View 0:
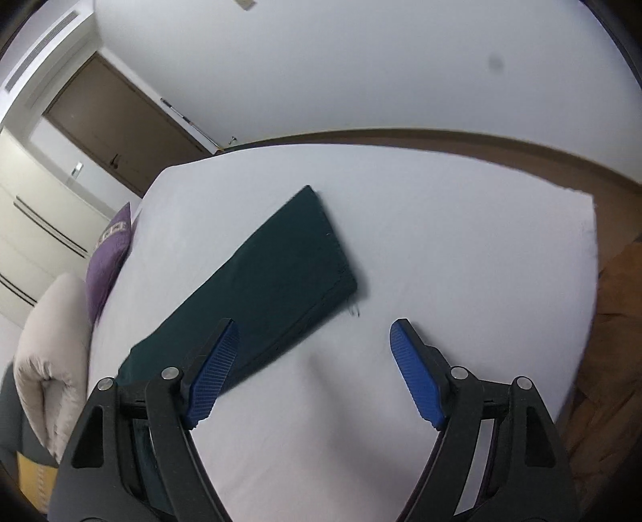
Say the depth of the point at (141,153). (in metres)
The depth is 2.17 m.
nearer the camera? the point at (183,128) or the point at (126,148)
Looks like the point at (126,148).
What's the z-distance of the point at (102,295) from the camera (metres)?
About 0.68 m from the camera.
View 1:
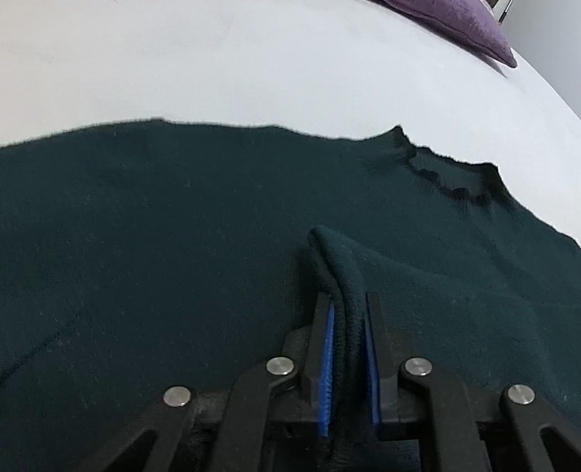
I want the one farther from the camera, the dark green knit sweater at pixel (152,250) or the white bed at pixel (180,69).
Looks like the white bed.
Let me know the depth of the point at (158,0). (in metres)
0.28 m or so.
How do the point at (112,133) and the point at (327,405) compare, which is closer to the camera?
Closer: the point at (327,405)
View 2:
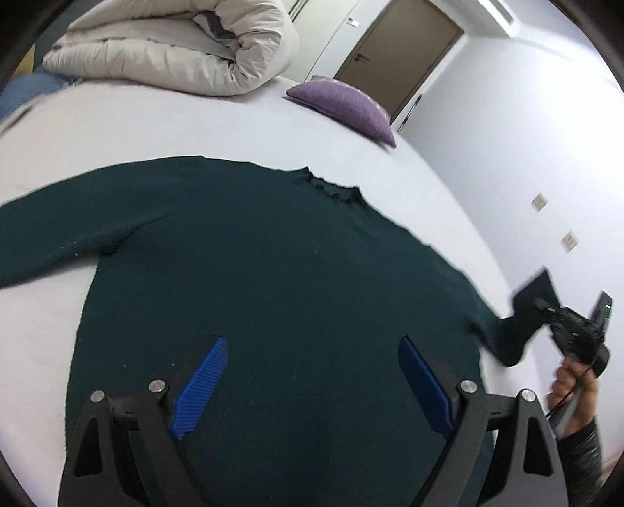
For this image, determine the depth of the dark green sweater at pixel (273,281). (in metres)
0.19 m.
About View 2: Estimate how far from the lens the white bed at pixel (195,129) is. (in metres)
Approximately 0.30 m.
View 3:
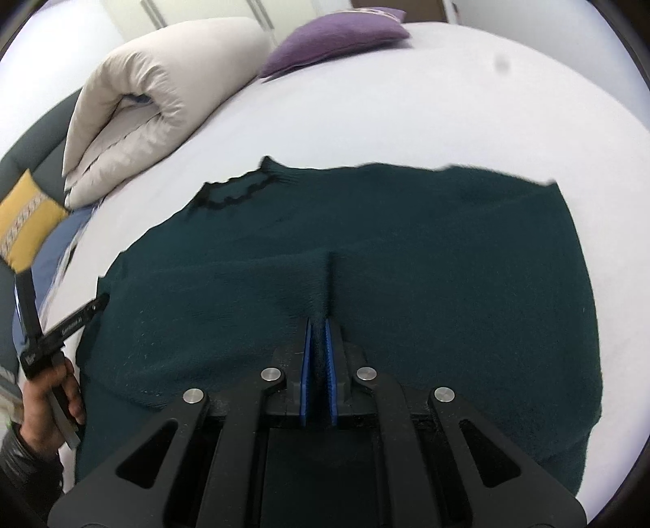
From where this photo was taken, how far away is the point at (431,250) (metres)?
The camera is 0.13 m from the point at (431,250).
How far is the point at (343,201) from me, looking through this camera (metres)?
Its depth is about 0.18 m.
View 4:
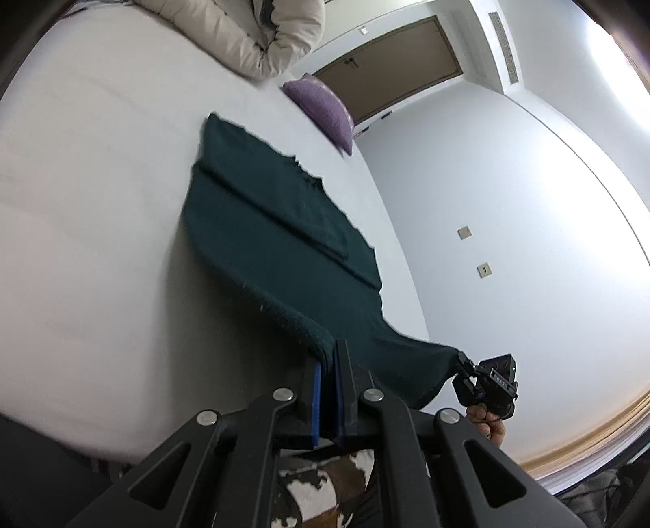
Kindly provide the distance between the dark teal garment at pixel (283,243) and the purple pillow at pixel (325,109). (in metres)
Close to 0.77 m.
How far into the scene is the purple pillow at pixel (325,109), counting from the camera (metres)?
Estimated at 0.82 m.
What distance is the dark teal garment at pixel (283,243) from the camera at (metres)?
0.36 m.
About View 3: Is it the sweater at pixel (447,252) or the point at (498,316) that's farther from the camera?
The sweater at pixel (447,252) lies farther out.
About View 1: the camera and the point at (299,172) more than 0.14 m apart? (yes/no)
yes
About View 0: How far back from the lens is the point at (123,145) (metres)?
That's 1.97 m.
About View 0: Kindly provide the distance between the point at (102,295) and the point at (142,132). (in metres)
Just about 2.48 m.
